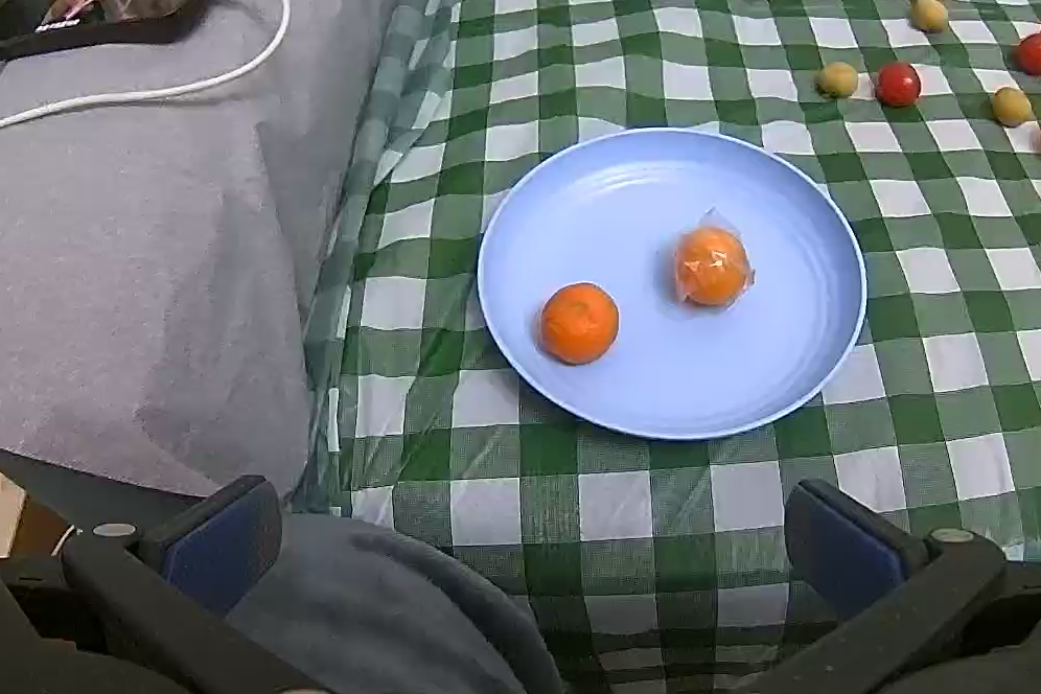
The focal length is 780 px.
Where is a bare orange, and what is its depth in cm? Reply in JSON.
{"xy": [580, 321], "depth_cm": 36.6}
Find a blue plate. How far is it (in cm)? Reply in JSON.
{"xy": [767, 392], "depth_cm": 35.9}
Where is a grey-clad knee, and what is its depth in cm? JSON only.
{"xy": [390, 602], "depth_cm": 28.1}
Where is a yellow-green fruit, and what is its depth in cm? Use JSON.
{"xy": [838, 79], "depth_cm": 48.6}
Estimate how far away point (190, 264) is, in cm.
29.2
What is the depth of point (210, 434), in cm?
28.9
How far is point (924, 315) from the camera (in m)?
0.380
